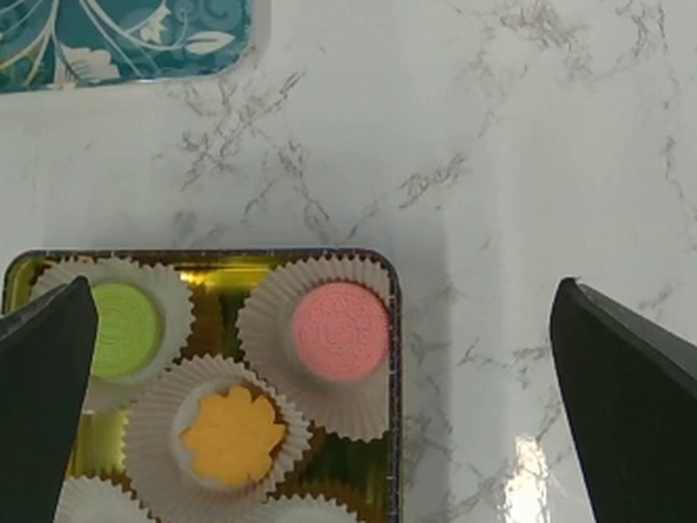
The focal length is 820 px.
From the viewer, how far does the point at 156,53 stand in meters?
0.42

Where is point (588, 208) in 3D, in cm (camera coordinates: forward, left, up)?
(38.3, -11.2, 2.5)

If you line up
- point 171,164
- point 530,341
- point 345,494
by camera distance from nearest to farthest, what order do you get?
1. point 345,494
2. point 530,341
3. point 171,164

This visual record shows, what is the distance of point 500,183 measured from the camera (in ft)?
1.28

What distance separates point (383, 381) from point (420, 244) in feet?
0.22

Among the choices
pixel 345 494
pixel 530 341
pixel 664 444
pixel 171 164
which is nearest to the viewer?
pixel 664 444

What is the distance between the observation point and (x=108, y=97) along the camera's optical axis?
0.42 metres

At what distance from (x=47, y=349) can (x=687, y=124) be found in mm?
339

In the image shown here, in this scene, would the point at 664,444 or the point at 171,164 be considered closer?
the point at 664,444

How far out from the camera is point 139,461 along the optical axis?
35.8 cm

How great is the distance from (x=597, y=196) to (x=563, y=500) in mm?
137

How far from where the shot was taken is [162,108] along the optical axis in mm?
415

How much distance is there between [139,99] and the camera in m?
0.42

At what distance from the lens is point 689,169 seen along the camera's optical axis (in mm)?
381

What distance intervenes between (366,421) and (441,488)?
5.0cm

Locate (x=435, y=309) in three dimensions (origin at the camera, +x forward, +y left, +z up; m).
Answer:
(0.384, -0.040, -0.022)

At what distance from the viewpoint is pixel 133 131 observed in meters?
0.41

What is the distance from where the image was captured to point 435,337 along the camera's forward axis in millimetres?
382

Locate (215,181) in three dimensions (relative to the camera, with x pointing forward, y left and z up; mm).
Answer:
(406, 66, 40)

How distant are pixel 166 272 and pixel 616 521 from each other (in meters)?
0.28

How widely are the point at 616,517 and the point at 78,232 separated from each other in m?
0.34

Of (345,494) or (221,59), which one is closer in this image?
(345,494)

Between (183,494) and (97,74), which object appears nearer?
(183,494)
